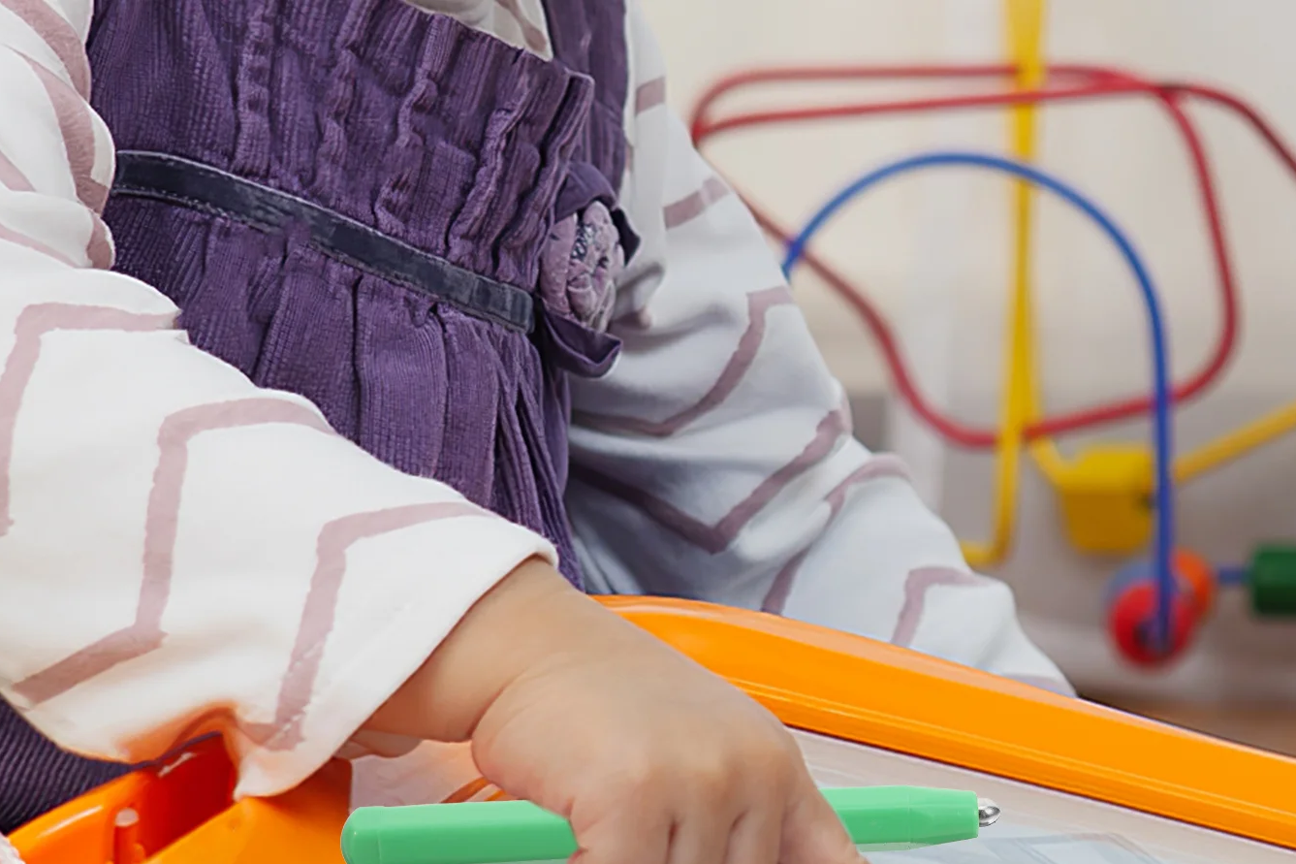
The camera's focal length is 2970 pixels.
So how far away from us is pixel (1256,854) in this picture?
I'd estimate 61.9 cm.
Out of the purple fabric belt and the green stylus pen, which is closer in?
The closer one is the green stylus pen.
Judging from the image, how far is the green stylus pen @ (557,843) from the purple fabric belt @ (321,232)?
~20.3 cm
